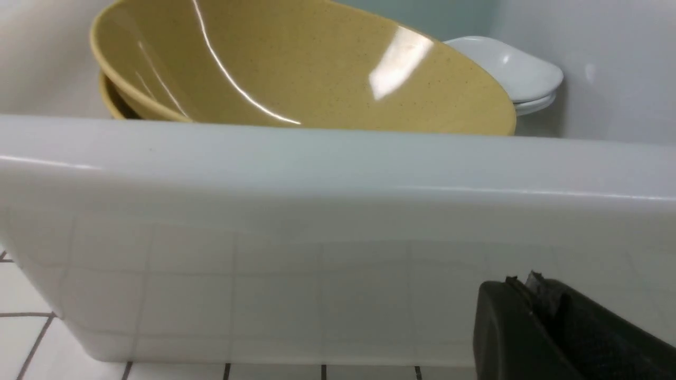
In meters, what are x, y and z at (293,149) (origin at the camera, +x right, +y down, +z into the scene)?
(-0.013, -0.013, 0.133)

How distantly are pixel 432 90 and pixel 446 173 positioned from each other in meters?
0.20

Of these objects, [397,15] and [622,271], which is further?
[397,15]

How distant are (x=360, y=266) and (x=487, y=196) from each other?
0.06 metres

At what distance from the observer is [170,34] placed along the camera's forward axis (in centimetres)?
29.1

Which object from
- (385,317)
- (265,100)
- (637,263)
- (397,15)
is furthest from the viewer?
(397,15)

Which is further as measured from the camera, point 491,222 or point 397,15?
point 397,15

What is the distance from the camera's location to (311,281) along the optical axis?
17.9 cm

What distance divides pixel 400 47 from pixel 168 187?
0.26 meters

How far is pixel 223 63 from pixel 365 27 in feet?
0.35

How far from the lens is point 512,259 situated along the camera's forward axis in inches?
6.47

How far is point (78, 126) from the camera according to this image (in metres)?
0.13

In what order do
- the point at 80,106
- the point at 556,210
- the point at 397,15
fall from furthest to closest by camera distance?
the point at 397,15 → the point at 80,106 → the point at 556,210

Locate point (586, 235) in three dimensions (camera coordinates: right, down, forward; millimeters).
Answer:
(70, 11, 136)

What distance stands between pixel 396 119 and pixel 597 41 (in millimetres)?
196

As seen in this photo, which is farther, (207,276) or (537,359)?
(207,276)

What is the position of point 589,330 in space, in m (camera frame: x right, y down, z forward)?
(0.048, 0.026, 0.093)

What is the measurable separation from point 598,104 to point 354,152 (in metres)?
0.33

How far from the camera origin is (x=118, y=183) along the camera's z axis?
123mm

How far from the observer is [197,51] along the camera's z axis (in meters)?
0.31

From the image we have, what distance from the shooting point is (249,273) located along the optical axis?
0.17 m

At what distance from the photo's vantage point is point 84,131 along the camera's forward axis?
13.1 cm

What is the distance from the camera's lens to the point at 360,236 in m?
0.13
